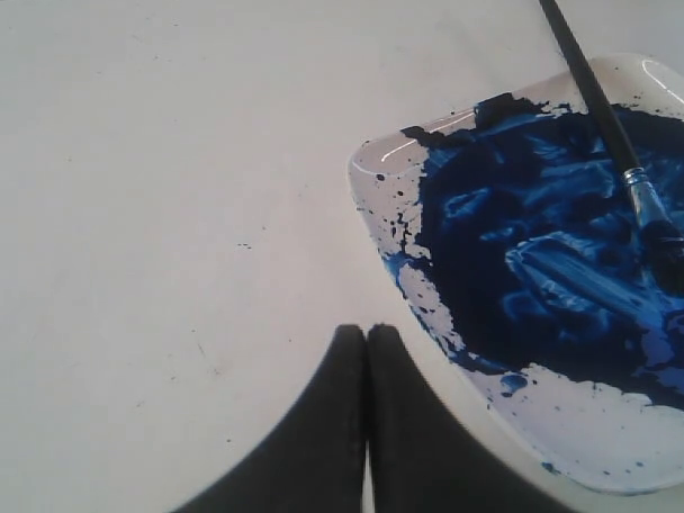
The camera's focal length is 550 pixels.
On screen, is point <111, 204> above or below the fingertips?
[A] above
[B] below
[A] above

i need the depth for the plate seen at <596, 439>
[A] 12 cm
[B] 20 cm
[B] 20 cm

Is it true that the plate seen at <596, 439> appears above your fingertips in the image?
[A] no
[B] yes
[A] no

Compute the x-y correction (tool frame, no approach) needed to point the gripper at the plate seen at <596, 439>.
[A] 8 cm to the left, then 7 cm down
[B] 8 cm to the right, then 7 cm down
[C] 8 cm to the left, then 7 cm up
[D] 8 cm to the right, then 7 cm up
[B] 8 cm to the right, then 7 cm down

